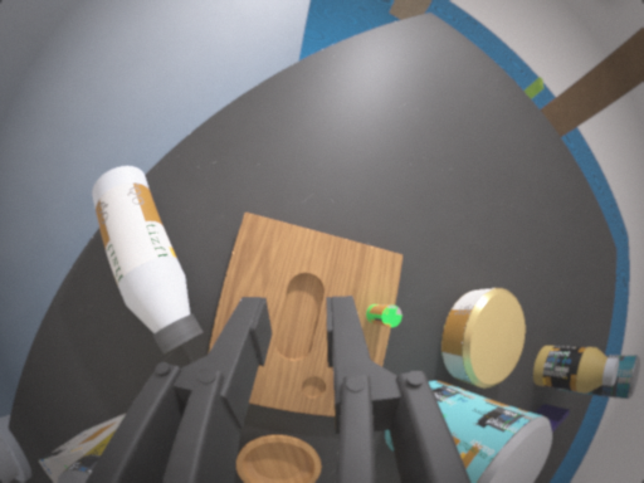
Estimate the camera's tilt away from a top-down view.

17 degrees

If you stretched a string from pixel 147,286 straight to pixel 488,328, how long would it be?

9.1 inches

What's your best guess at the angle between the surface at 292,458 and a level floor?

0 degrees

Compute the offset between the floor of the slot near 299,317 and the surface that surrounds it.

0.2 inches

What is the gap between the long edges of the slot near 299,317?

1.0 inches

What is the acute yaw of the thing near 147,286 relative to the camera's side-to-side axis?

57 degrees

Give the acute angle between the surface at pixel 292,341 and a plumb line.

90 degrees

